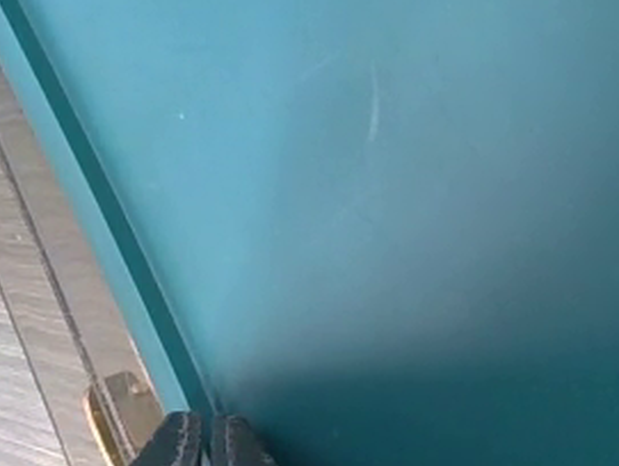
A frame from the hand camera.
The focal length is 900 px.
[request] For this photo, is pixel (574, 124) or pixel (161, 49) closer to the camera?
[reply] pixel (574, 124)
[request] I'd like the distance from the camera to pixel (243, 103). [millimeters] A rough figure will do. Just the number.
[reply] 135
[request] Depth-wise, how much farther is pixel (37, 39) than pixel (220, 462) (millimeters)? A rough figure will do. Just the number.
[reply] 32
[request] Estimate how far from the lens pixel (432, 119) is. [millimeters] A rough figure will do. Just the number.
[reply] 120
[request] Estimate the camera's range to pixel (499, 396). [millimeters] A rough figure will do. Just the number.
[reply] 117
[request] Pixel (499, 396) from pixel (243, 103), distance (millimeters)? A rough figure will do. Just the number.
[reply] 56
